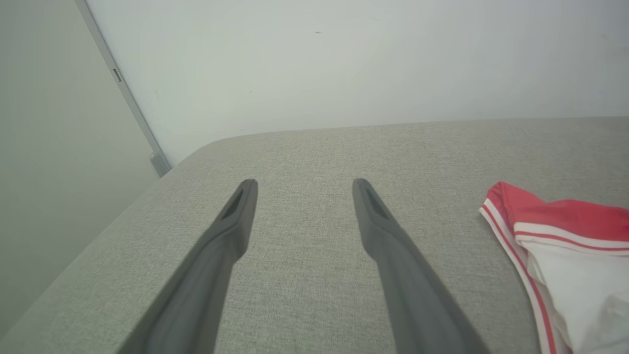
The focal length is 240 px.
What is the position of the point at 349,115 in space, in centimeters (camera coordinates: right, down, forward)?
(9.6, -14.6, 65.2)

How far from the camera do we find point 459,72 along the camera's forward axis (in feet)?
1.788

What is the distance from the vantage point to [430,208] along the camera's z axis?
0.246 m

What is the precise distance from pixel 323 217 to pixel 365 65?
1.480ft

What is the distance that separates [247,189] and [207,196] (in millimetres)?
269

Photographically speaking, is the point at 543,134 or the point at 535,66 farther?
the point at 535,66

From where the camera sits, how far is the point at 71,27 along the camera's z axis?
57.2 centimetres

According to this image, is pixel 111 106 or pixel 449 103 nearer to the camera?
pixel 449 103

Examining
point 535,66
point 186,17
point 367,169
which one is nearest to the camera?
point 367,169

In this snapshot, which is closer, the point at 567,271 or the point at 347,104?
the point at 567,271

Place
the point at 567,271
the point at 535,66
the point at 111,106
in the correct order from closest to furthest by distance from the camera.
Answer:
the point at 567,271 → the point at 535,66 → the point at 111,106

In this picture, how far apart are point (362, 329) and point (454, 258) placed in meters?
0.097

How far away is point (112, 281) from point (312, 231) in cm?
21.9

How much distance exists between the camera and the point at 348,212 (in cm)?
26.1

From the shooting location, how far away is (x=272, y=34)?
57.5 centimetres

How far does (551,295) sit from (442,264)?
0.230 ft

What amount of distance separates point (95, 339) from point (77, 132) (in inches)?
25.46

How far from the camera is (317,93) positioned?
635mm

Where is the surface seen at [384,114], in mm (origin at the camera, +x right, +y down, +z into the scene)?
(185, -144, 633)

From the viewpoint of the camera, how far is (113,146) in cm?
70.4

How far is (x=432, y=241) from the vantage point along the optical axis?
215 mm

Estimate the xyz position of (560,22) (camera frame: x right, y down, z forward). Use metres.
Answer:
(0.509, -0.302, 0.456)

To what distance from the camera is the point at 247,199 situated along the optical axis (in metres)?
0.094
